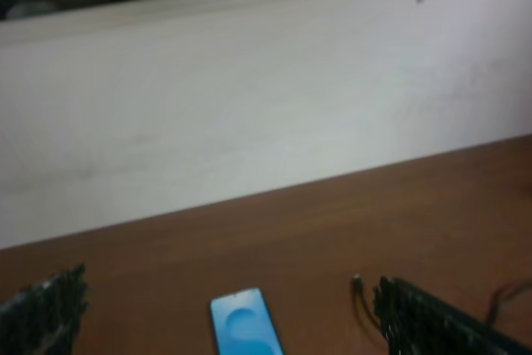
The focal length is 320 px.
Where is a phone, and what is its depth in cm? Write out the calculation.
Position in the image: (242, 324)
Opposite edges: (214, 332), (271, 320)
Span in the image = sqrt((271 - 214)^2 + (332 - 320)^2) = 58 px
Physical span: about 7.6 cm
Depth = focal length * physical span / span in the image = 320 * 7.6 / 58 = 41.9 cm
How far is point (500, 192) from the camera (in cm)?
58.9
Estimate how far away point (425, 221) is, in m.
0.55
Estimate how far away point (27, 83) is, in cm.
50.8
